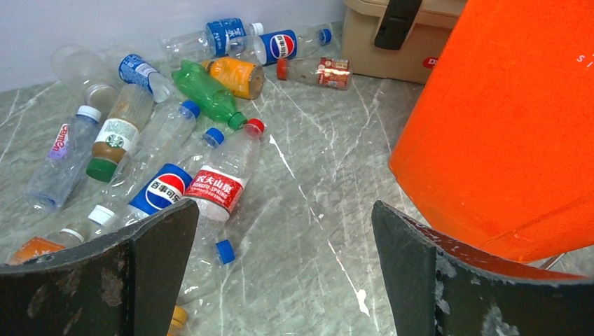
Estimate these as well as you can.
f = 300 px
In this image, is the surface at (143, 29) over 45 cm away from the camera?
(A) Yes
(B) No
A

Distance, the surface at (255, 78) to the surface at (244, 127)?
(A) 24.2 cm
(B) 11.3 cm
(C) 7.7 cm
(D) 16.5 cm
B

Roughly how far is the surface at (231, 33) from the surface at (302, 236) in the actual scene?
(A) 72.0 cm
(B) 15.3 cm
(C) 42.9 cm
(D) 25.6 cm
C

camera to the surface at (231, 33) distance pls
(A) 60.6 cm
(B) 28.0 cm
A

Depth reading at the surface at (328, 303)?
(A) 40.3 cm
(B) 27.8 cm
(C) 58.3 cm
(D) 19.2 cm
A

Report the depth value at the surface at (244, 127).
(A) 29.1 cm
(B) 50.9 cm
B

